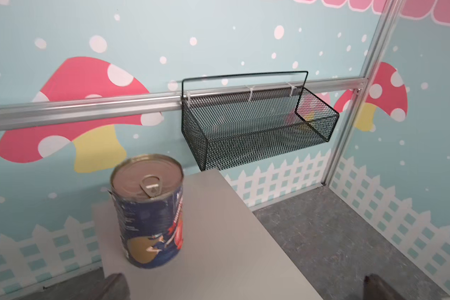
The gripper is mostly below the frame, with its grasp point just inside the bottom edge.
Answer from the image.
(1) How far does the arm still need to advance before the fingertips are even with the tall dark-blue-label can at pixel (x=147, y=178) (inches)? No need to be exact.
Solution: Around 6 in.
(2) what sideways move puts the gripper in line with the tall dark-blue-label can (inches)? No need to be exact.
Solution: Left by 4 in.
